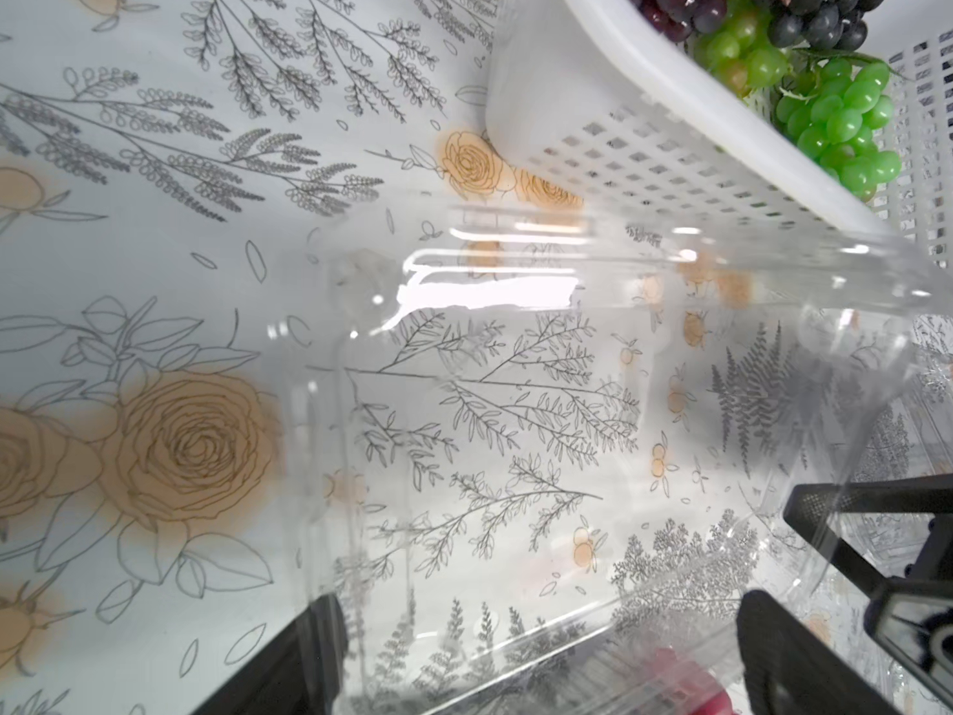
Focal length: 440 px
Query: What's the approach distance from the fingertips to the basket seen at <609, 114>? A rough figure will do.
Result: Approximately 9 centimetres.
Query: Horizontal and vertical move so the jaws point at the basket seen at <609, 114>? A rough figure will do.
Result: Right: 2 centimetres / up: 9 centimetres.
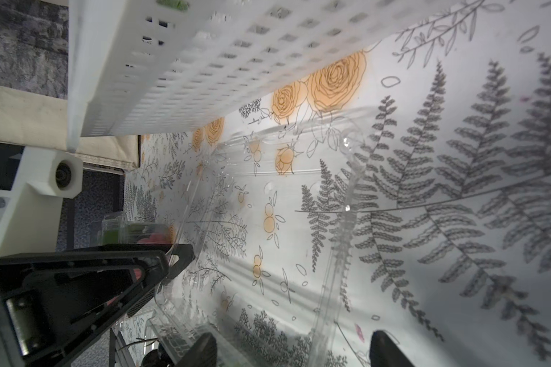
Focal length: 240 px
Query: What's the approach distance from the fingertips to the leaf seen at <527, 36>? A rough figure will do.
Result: Approximately 3 centimetres.
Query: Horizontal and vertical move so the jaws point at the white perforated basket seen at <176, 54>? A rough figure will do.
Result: Left: 5 centimetres / up: 10 centimetres.
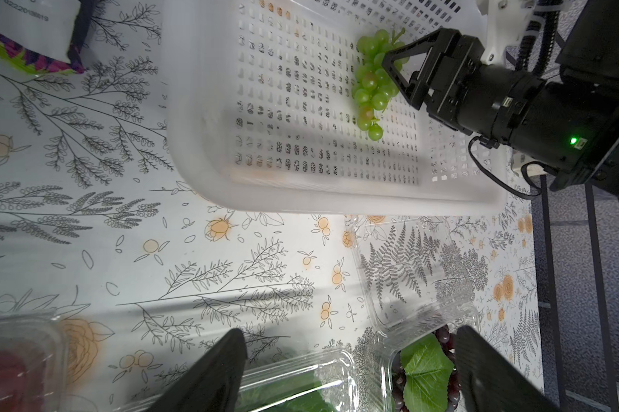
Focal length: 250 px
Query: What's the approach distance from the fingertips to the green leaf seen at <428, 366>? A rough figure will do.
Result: Approximately 10 centimetres.
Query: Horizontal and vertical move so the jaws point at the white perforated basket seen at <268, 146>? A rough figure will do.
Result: Left: 8 centimetres / up: 2 centimetres.
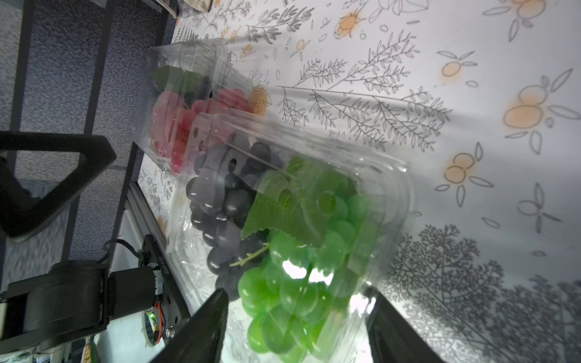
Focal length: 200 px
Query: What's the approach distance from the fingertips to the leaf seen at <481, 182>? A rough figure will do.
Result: Approximately 3 centimetres.
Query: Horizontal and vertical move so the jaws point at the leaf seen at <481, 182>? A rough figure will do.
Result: Right: 10 centimetres / up: 4 centimetres.
